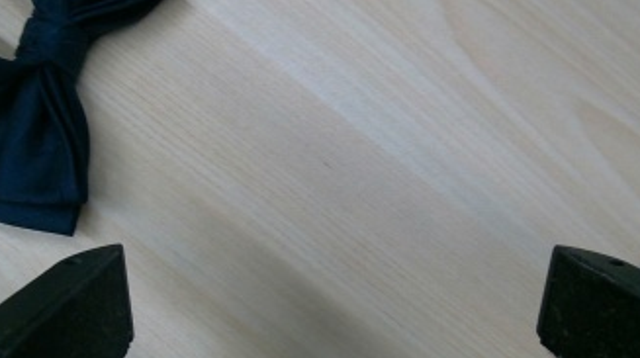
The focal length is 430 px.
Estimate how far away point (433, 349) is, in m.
0.153
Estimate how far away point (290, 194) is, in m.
0.152
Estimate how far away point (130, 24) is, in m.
0.149
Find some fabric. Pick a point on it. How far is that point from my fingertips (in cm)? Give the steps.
Where the fingertips would meet: pixel (330, 257), depth: about 11.2 cm
Fabric: pixel (8, 145), depth: about 13.1 cm
Ahead = object depth - fingertip depth = 13.1 - 11.2 = 1.9 cm
Right of the fingertips: about -9.8 cm
Down from the fingertips: about -3.4 cm
Straight-line distance = sqrt(ahead^2 + right^2 + down^2) = sqrt(1.9^2 + (-9.8)^2 + (-3.4)^2) = 10.5 cm
